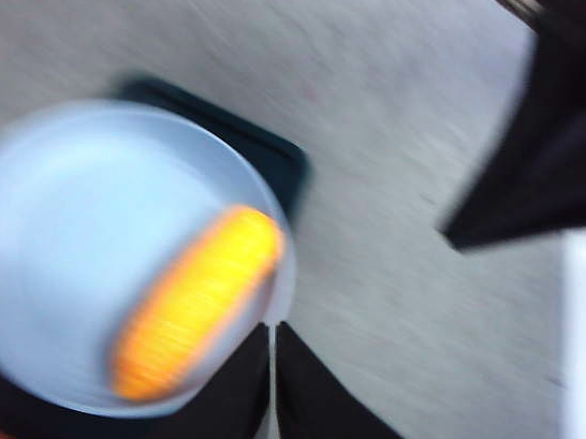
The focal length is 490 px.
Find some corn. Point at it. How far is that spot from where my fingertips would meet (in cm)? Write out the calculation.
Where the fingertips would meet: at (277, 335), depth ~ 12.3 cm
Corn: at (194, 301), depth ~ 29.4 cm
Ahead = object depth - fingertip depth = 29.4 - 12.3 = 17.1 cm
Right of the fingertips ~ -4.8 cm
Down from the fingertips ~ 2.0 cm
Distance = sqrt(ahead**2 + right**2 + down**2) = sqrt(17.1**2 + (-4.8)**2 + 2.0**2) = 17.9 cm
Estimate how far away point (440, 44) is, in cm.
51.9
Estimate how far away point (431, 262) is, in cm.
39.2
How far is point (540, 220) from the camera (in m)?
0.158
